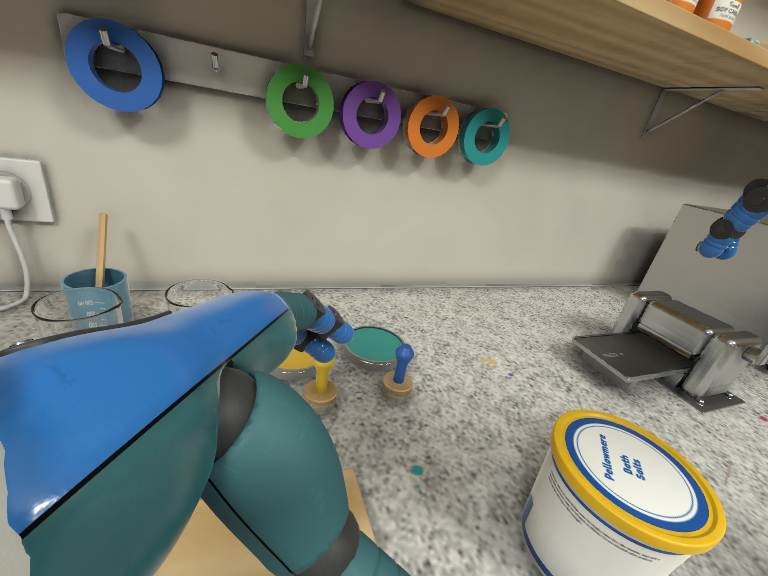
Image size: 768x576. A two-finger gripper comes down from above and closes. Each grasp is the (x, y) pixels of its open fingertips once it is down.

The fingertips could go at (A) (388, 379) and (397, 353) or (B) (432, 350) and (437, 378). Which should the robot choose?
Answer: A

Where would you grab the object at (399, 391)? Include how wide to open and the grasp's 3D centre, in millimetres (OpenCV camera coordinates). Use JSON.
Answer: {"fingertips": [[384, 363], [419, 372]], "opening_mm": 45, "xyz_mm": [22, 99, 441]}

